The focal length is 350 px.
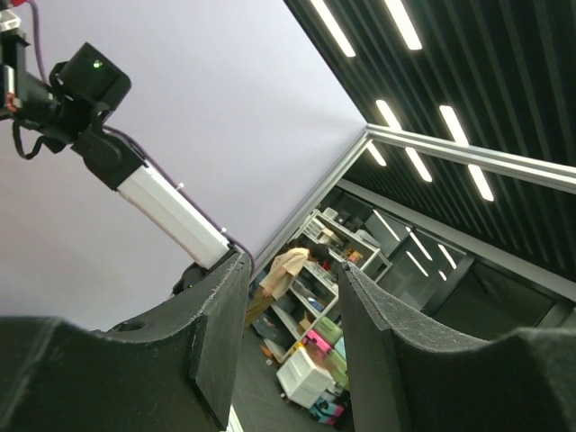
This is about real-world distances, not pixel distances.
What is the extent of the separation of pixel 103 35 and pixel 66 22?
2.26 inches

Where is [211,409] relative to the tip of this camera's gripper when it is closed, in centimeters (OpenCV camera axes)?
(-2.0, 3.0, -6.0)

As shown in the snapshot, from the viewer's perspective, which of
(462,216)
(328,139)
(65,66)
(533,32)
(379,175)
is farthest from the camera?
(379,175)

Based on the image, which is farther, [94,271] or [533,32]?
[533,32]

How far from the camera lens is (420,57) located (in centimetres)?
252.5

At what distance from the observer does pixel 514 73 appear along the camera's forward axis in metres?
2.06

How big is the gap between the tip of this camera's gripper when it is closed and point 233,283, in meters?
0.04

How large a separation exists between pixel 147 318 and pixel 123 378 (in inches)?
1.23

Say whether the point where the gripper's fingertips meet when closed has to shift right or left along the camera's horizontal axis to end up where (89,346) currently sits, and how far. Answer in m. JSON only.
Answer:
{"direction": "left", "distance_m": 0.023}

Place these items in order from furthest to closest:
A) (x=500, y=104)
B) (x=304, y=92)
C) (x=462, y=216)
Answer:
(x=462, y=216)
(x=500, y=104)
(x=304, y=92)

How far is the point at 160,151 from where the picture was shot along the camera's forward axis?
763 millimetres

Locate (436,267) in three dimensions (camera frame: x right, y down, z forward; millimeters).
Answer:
(1849, 625, 4515)

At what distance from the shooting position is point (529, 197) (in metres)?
2.92

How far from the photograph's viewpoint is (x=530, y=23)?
1764 mm

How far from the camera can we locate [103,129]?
1.508 feet

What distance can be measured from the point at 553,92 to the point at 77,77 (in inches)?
92.92

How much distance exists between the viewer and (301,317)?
4.63 m

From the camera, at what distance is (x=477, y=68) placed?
2.15 m

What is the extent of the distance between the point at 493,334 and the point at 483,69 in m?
2.93

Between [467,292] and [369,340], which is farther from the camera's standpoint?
[467,292]

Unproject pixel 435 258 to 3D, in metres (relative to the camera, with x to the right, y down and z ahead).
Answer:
(1.857, 0.518, 4.595)

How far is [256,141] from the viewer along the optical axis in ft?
2.82

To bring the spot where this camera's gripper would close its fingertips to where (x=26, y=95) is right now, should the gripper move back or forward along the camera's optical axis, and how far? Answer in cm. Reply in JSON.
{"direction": "forward", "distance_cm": 21.5}

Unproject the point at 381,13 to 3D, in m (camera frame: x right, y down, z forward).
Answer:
(0.617, -1.453, 2.451)

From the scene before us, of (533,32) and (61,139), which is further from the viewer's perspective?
(533,32)

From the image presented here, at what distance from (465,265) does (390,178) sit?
4.816 ft

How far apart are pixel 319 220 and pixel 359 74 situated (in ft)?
9.10
